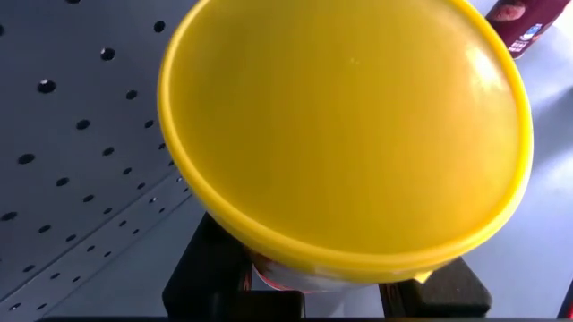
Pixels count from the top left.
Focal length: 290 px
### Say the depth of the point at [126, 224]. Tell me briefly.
I'd say 0.225 metres.

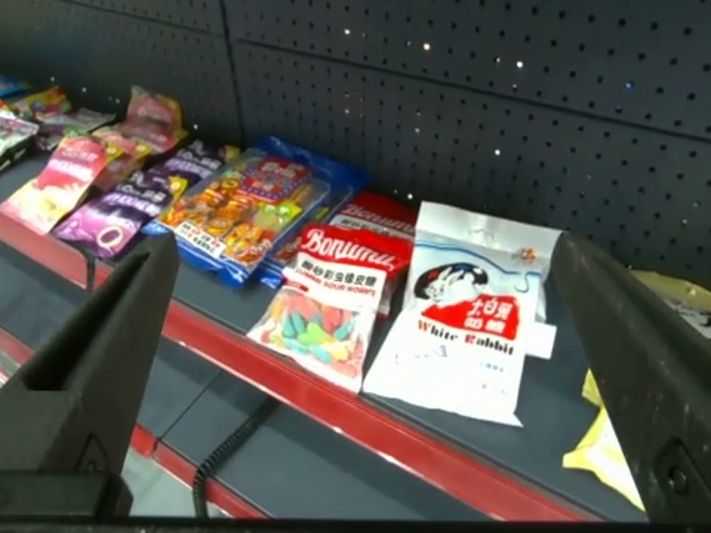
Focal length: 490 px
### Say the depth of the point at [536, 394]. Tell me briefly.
I'd say 0.462 metres.

